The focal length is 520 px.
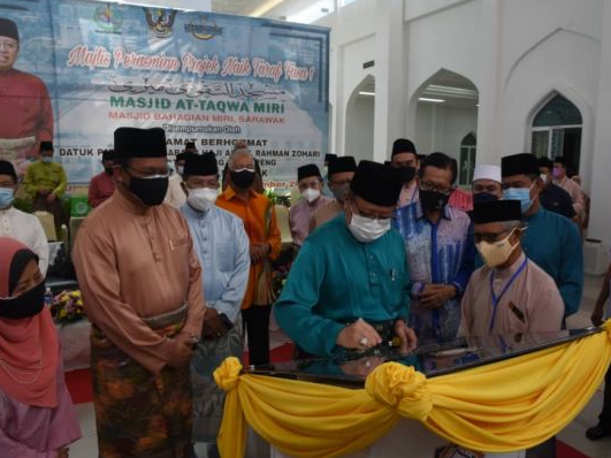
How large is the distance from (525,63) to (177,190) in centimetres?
653

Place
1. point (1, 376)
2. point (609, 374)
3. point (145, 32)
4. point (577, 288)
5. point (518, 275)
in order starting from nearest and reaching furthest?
point (1, 376)
point (518, 275)
point (577, 288)
point (609, 374)
point (145, 32)

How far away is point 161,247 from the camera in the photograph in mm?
2065

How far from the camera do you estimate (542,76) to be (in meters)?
8.54

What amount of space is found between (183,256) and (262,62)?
6292 mm

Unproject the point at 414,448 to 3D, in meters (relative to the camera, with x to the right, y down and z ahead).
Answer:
(0.27, 0.55, 1.30)

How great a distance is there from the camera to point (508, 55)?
9.18 m

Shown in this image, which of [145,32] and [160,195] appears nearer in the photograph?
[160,195]

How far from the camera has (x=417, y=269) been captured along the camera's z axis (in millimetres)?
2561

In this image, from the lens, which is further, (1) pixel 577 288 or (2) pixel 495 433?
(1) pixel 577 288

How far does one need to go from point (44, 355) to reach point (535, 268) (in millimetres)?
1824

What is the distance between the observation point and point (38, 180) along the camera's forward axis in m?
6.85

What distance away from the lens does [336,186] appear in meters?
3.80

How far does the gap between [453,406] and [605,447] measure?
96.5 inches

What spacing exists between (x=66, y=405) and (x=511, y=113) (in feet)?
29.6

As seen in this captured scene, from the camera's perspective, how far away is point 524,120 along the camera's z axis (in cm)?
894

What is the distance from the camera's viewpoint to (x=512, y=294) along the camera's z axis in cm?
202

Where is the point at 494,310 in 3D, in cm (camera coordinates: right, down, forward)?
(75, 32, 206)

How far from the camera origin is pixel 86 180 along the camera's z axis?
23.9 feet

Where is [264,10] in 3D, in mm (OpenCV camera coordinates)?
(-1408, -7438, 17970)

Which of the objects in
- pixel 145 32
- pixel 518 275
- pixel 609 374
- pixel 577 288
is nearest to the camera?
pixel 518 275

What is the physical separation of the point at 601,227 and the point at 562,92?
2.25 meters

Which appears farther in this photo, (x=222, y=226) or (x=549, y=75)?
(x=549, y=75)
